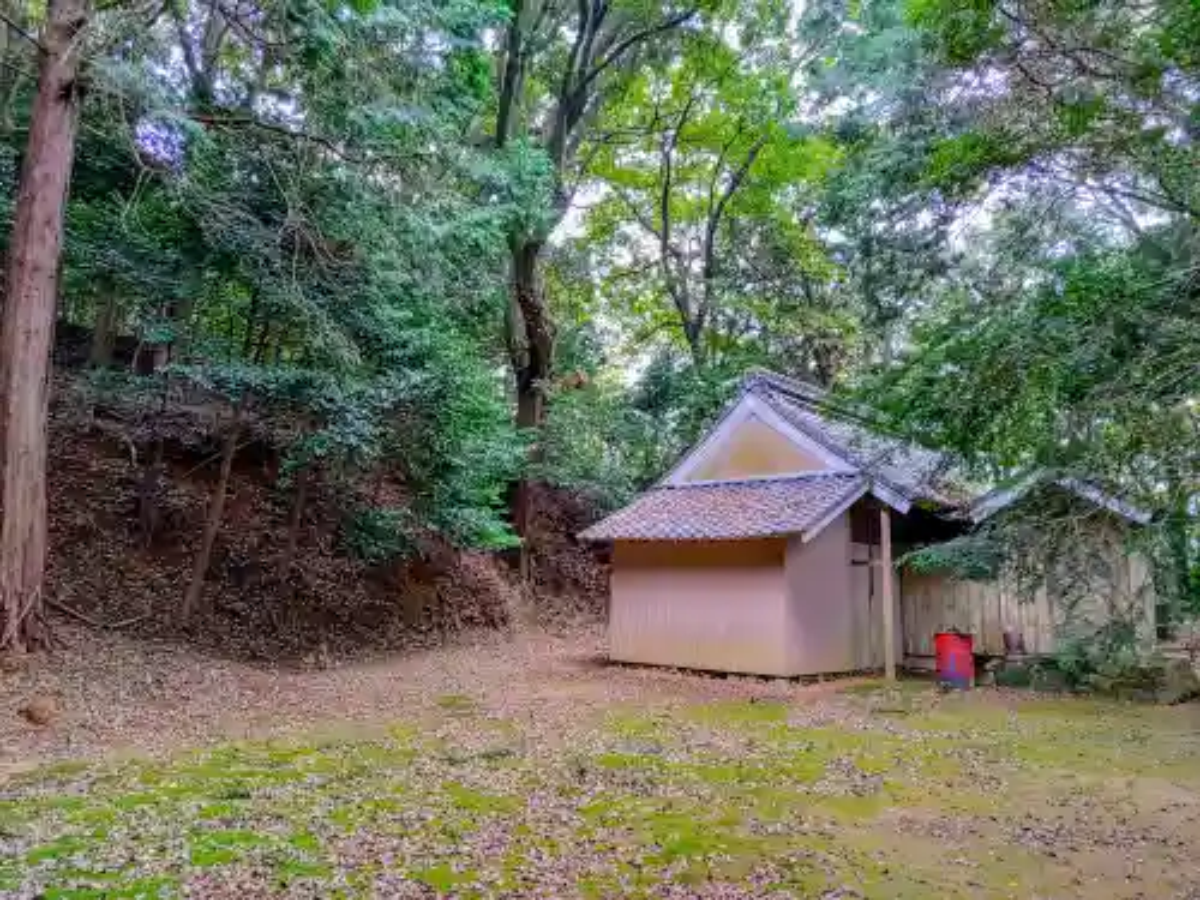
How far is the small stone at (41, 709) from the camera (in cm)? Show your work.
Opposite edges: (19, 711), (58, 711)
Physical size ~ 31.2 cm
Size in pixels = 58 - 19 = 39 px
Focal length ~ 850 px
Distance = focal length * physical size / size in pixels = 850 * 31.2 / 39 = 680.0 cm
